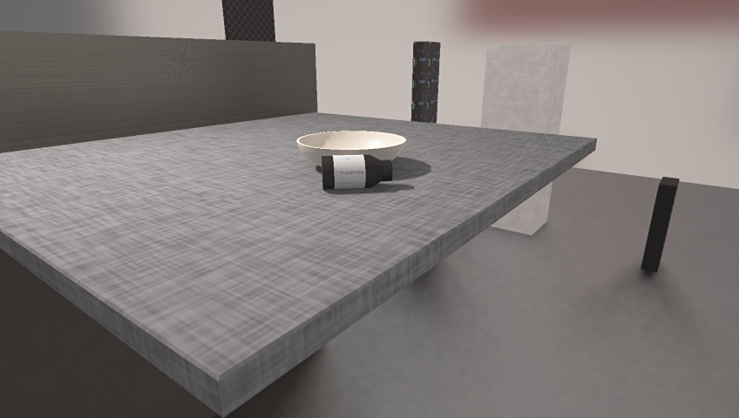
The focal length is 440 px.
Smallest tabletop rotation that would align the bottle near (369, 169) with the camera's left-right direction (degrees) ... 8 deg
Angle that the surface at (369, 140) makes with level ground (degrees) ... 59 deg
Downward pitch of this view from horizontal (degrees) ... 19 deg
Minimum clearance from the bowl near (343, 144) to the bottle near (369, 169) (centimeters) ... 1.9cm
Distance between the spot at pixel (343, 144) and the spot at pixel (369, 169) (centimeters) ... 22.4cm
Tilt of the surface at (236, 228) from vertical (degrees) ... 90 deg
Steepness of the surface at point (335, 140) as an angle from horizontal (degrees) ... 59 deg
